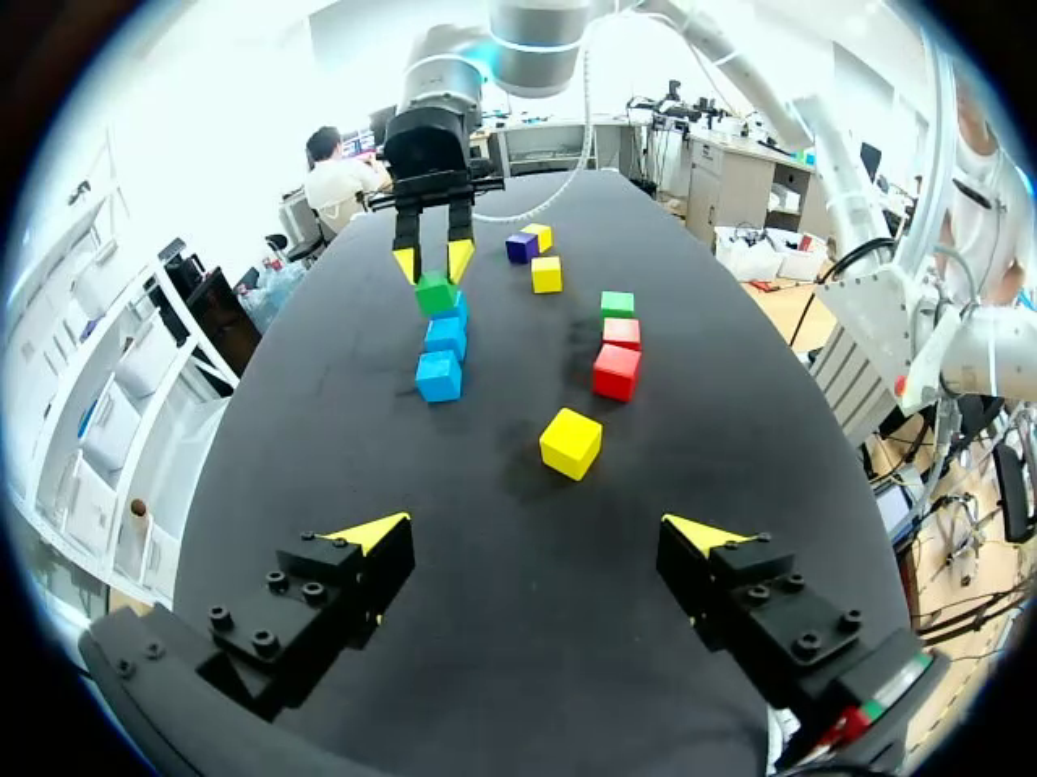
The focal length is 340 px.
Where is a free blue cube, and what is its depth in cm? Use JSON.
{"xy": [438, 379], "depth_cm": 26.5}
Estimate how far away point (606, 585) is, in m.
0.179
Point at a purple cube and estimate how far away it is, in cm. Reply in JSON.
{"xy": [524, 246], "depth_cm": 39.8}
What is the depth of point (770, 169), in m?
1.333
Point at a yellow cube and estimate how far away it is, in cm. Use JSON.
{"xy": [571, 441], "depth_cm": 21.3}
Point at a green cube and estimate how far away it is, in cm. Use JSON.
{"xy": [438, 295], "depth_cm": 28.3}
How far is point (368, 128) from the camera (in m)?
1.836
